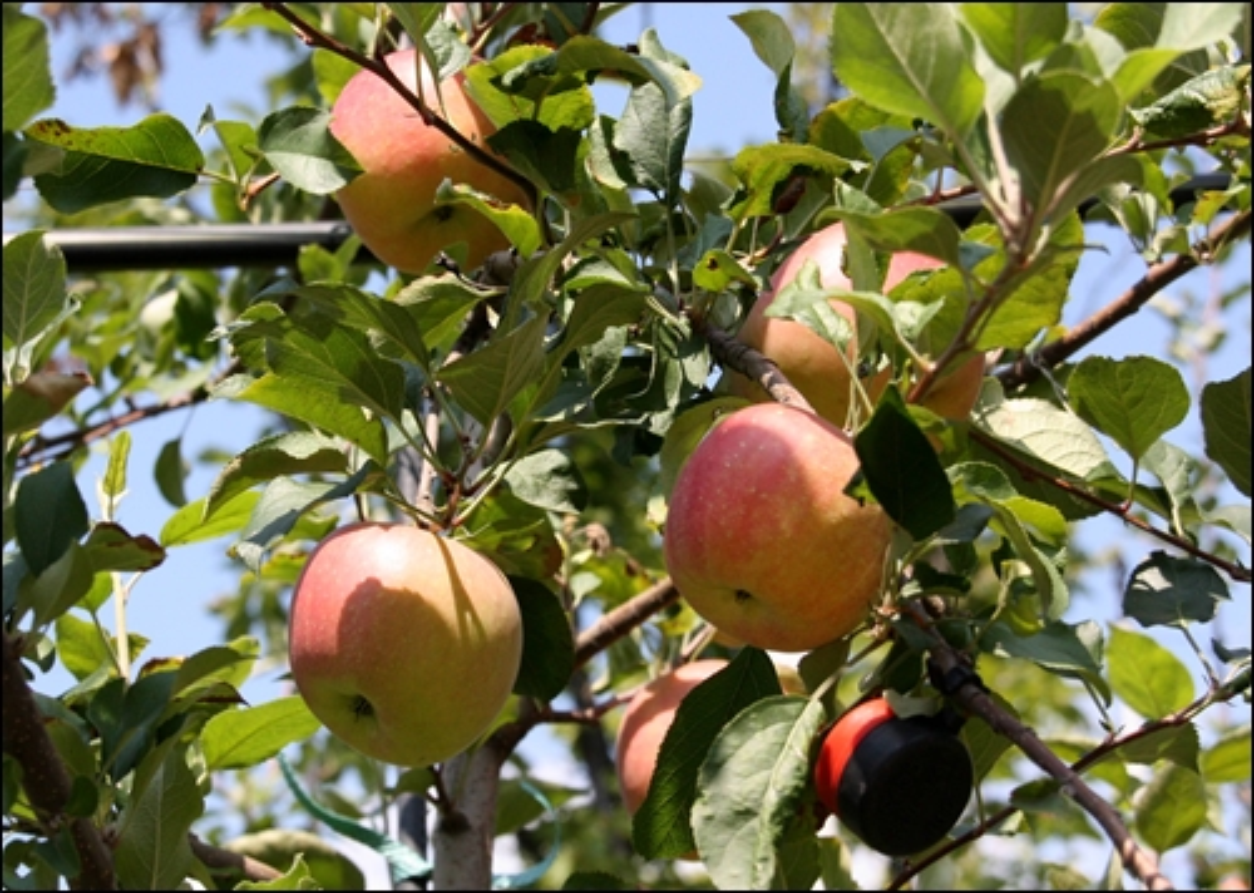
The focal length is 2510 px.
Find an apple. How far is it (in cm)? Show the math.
Position in the image: (823, 354)
Edges: (753, 304), (979, 395)
Apparent size = √((979 - 753)² + (395 - 304)²) = 244 px
True size ≈ 7.8 cm
Distance = focal length × true size / apparent size = 2510 × 7.8 / 244 = 80.2 cm
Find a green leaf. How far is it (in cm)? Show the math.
Position in the image: (693, 748)
Edges: (640, 854), (753, 648)
Apparent size = √((753 - 640)² + (854 - 648)²) = 235 px
True size ≈ 7.5 cm
Distance = focal length × true size / apparent size = 2510 × 7.5 / 235 = 80.1 cm
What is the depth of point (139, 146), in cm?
84.9
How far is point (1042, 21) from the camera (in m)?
0.649
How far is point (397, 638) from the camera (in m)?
0.770
